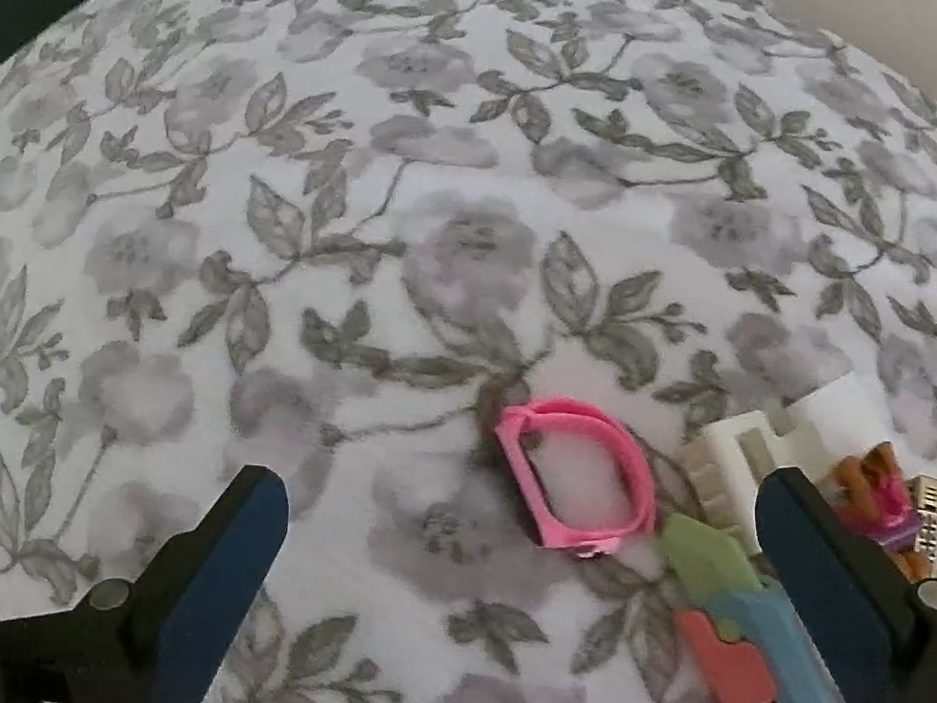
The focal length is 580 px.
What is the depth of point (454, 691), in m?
0.171
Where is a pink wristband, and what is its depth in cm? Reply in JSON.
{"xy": [575, 417], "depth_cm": 21.3}
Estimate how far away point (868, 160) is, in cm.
32.7
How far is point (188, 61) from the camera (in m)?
0.331
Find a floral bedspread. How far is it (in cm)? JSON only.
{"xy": [390, 160], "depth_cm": 28.5}
